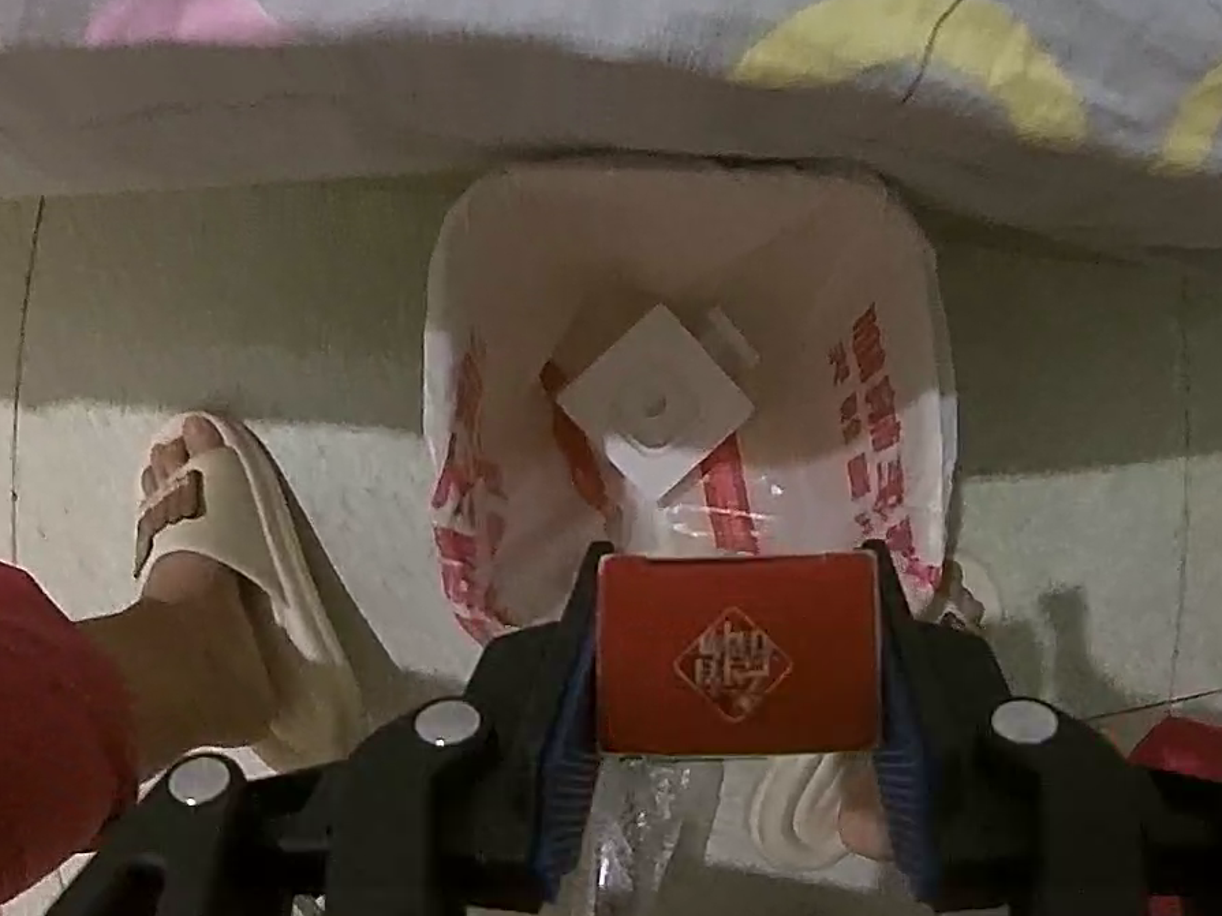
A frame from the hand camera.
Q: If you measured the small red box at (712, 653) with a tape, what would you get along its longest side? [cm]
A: It's about 3.3 cm long.
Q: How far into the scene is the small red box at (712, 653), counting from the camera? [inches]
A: It's roughly 3.6 in from the lens.
